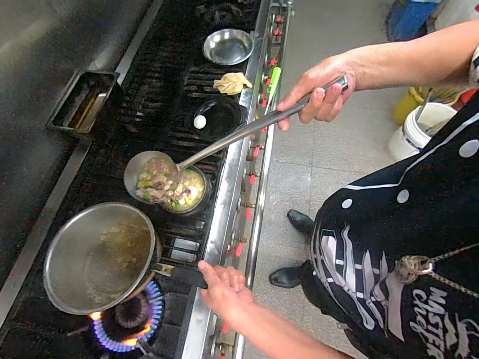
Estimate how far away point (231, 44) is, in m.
0.868
